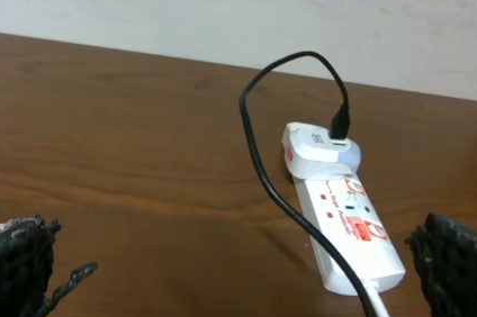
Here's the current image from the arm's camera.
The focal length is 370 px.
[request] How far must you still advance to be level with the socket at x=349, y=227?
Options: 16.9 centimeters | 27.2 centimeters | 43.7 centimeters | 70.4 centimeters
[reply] 16.9 centimeters
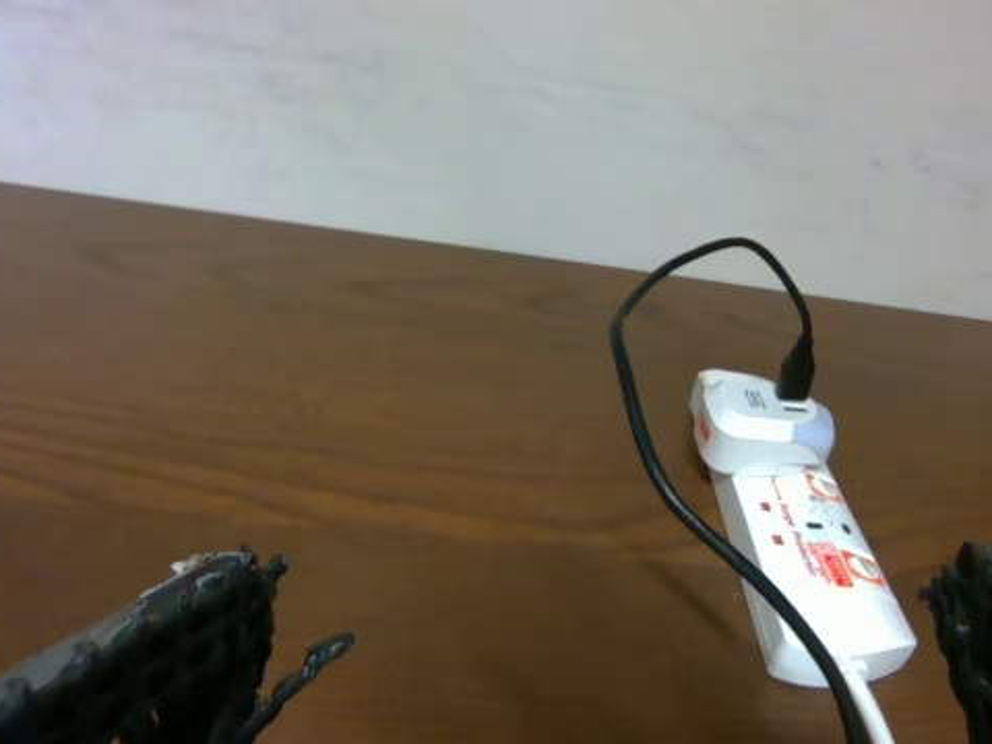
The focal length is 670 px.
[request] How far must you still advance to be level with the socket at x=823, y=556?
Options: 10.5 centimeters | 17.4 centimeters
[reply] 17.4 centimeters
